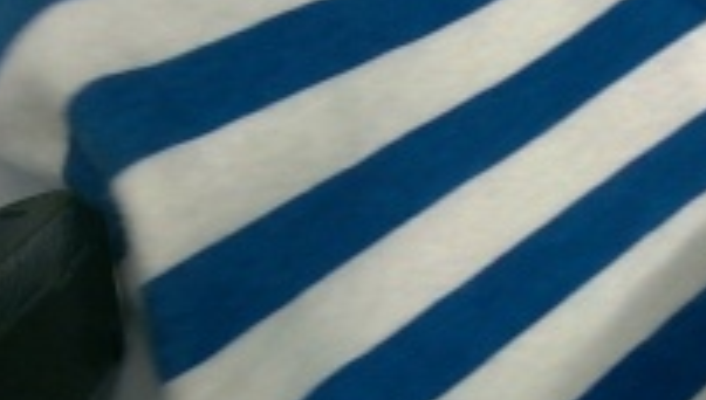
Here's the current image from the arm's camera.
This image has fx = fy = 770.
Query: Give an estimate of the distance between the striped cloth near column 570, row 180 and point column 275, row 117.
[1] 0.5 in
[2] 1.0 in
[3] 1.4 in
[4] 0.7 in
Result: 3
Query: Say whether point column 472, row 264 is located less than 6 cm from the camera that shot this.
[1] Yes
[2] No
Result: 2
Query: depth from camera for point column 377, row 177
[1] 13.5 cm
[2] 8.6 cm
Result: 2
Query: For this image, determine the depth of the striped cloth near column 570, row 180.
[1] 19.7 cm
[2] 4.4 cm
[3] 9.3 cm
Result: 3
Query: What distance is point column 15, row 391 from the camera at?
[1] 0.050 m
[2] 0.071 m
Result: 2
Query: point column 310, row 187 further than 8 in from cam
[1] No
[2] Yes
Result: 1
